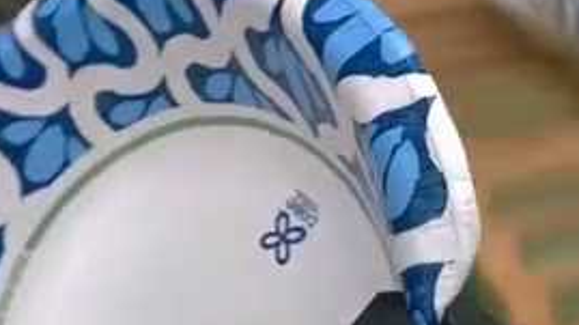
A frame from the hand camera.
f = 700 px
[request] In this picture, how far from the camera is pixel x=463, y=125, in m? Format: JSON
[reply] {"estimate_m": 0.311}
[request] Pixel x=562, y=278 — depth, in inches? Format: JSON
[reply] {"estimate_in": 9.3}
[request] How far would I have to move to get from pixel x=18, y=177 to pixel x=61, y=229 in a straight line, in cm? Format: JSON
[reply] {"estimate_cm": 1.7}
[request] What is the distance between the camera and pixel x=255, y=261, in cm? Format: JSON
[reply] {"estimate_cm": 15.8}
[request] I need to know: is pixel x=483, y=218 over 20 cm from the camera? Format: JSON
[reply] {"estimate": true}
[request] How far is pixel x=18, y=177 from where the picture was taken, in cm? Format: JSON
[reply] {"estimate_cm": 18.9}
